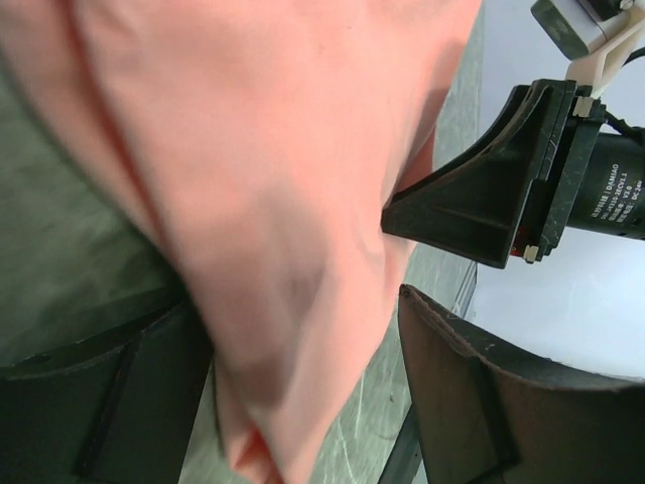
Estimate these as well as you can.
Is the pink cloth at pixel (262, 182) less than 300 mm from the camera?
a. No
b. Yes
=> b
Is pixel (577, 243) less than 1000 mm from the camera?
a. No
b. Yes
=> b
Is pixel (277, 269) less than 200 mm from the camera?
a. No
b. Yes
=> b
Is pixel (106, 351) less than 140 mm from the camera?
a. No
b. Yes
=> b
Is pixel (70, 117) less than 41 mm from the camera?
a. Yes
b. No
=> b
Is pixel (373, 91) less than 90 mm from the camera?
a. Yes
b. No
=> b
